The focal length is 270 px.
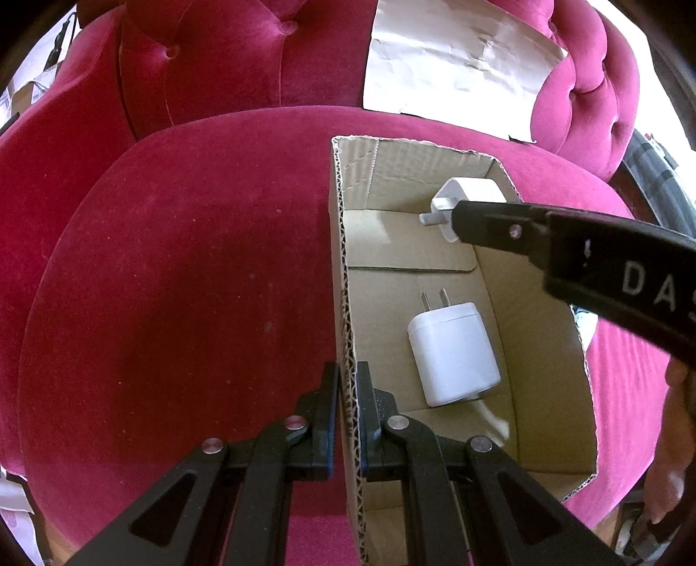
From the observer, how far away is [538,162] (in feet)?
0.976

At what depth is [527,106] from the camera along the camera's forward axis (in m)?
0.286

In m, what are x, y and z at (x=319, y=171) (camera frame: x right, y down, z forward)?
(-0.023, -0.119, 0.224)

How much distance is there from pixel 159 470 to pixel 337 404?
0.127 m

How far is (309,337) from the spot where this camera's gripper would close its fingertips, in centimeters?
3.4

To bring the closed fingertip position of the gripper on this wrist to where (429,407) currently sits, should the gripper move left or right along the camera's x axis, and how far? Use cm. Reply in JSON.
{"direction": "right", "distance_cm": 4.8}

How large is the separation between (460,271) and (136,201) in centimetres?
31.3

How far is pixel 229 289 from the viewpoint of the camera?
164 millimetres

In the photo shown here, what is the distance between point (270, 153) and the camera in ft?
0.773

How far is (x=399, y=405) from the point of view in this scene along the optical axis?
13.8 cm

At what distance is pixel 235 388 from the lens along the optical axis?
0.449 ft

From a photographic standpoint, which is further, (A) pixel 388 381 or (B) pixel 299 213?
(B) pixel 299 213

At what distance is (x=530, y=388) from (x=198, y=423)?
7.70 inches

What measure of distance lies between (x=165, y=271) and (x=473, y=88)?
46.5 cm

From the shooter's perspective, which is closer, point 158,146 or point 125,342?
point 125,342

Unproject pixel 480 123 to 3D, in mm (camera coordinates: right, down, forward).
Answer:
(212, -277, 309)

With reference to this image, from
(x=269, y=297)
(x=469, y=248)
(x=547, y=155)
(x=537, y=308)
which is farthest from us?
(x=547, y=155)

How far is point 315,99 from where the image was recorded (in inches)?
12.18

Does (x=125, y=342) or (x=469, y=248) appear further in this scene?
(x=469, y=248)

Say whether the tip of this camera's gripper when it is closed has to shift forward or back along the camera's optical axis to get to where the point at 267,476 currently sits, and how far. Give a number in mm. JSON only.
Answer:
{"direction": "back", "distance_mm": 77}

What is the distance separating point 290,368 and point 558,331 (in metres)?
0.150

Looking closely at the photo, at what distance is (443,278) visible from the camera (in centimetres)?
17.8

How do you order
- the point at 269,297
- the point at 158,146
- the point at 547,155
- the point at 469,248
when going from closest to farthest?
the point at 269,297
the point at 469,248
the point at 158,146
the point at 547,155

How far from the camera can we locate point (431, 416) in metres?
0.135

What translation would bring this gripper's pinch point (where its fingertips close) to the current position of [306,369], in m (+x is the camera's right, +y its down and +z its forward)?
(-0.021, 0.003, 0.015)

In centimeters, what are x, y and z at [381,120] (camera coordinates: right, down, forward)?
(4.8, -23.3, 28.6)

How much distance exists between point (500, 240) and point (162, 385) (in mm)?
191
